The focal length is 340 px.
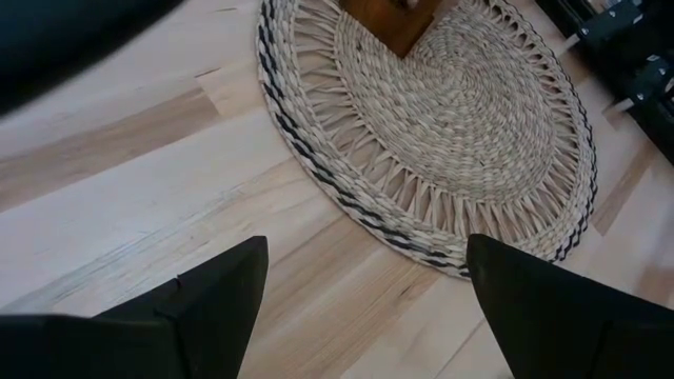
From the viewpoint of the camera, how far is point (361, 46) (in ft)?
0.976

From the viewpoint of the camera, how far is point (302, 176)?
9.29 inches

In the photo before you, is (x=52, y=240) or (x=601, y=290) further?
(x=52, y=240)

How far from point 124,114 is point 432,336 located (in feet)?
0.797

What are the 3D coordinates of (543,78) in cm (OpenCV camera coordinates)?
(23.6, -13.2, 38.9)

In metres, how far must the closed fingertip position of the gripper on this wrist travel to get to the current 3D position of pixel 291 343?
0.116

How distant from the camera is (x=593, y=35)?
0.428m

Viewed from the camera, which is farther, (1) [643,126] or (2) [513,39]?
(1) [643,126]

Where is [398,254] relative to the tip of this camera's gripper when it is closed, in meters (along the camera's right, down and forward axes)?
(0.032, 0.025, 0.132)

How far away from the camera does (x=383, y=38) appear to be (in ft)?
0.996

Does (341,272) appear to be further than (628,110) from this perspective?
No

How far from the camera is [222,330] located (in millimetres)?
76

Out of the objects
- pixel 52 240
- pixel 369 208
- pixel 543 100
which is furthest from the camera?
pixel 543 100

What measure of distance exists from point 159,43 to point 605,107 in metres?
0.498

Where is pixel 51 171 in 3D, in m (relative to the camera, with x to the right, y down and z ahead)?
(-0.155, -0.012, 0.182)

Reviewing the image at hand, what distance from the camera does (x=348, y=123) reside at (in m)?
0.263

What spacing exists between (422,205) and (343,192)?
2.58 inches

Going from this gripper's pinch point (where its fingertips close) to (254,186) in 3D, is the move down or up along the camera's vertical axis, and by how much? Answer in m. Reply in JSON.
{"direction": "up", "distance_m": 0.023}

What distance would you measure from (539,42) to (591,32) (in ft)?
0.256

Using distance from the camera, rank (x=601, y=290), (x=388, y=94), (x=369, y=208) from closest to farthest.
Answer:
(x=601, y=290), (x=369, y=208), (x=388, y=94)

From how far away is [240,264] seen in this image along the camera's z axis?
0.084m

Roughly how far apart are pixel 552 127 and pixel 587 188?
72 millimetres

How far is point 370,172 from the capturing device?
0.254 m

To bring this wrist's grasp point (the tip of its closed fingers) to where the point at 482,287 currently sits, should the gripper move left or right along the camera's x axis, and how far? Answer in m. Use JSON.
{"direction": "right", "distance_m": 0.031}

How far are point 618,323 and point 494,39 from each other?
397mm

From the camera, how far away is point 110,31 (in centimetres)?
22.2

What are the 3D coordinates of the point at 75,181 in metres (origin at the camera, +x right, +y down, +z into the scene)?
(-0.144, -0.006, 0.185)
